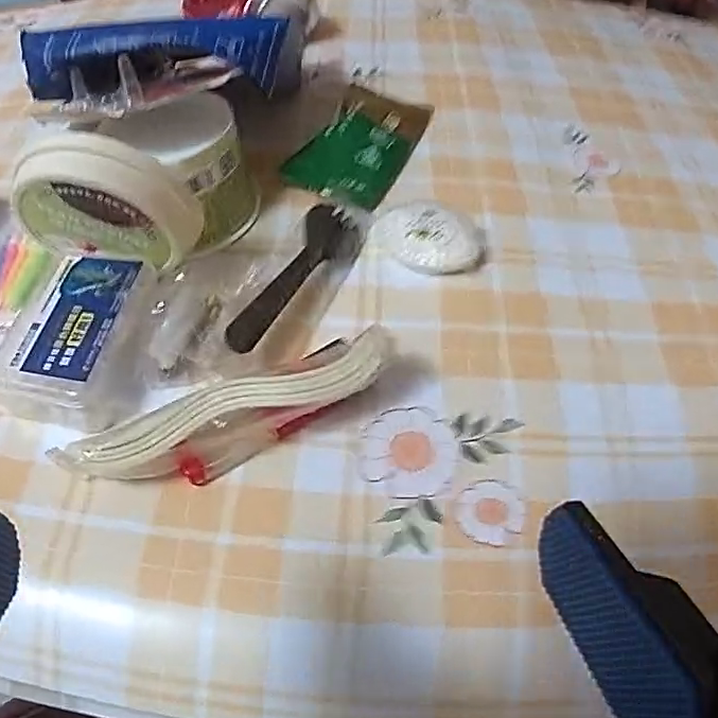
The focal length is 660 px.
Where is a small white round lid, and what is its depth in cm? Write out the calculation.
Pixel: (431, 239)
Edge pixels: (375, 221), (484, 258)
Size in the image = sqrt((484 - 375)^2 + (258 - 221)^2) = 115 px
Actual size: about 5.6 cm
Depth = focal length * actual size / size in the image = 660 * 5.6 / 115 = 32.1 cm
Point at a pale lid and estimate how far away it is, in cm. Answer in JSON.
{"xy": [133, 188], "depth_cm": 24.6}
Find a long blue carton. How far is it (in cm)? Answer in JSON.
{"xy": [167, 50], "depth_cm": 30.2}
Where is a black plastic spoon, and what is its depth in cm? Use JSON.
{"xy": [293, 279], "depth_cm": 28.2}
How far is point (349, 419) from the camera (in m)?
0.255
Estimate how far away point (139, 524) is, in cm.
23.2
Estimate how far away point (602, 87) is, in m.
0.412
